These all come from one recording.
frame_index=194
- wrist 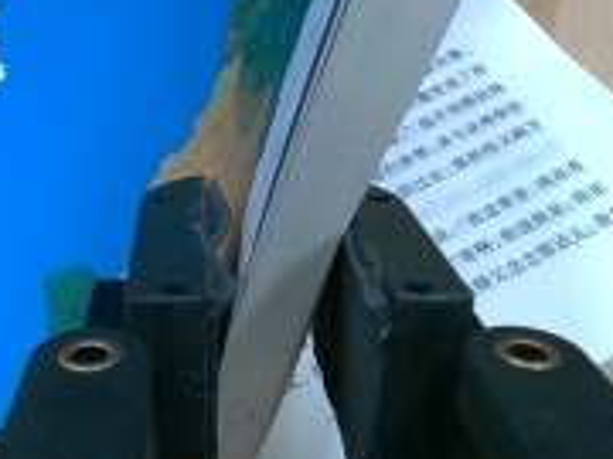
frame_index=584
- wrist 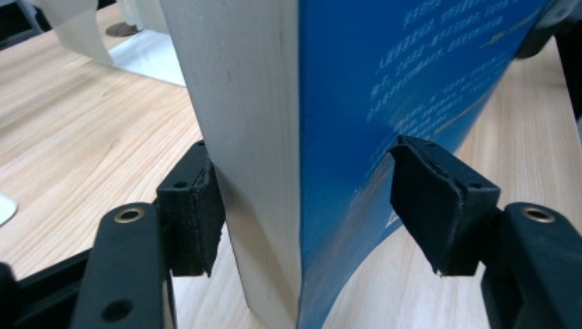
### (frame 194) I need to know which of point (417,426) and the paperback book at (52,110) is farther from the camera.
paperback book at (52,110)

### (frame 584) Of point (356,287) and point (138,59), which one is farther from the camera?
point (138,59)

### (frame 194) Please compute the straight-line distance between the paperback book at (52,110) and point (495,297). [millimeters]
113

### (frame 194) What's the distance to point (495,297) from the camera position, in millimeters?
161

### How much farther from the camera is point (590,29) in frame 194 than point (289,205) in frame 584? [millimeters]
143

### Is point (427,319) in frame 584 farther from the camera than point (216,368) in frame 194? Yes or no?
Yes.

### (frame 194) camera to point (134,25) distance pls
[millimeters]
190

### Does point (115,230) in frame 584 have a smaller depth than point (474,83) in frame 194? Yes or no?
Yes.

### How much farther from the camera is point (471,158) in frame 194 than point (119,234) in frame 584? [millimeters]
118

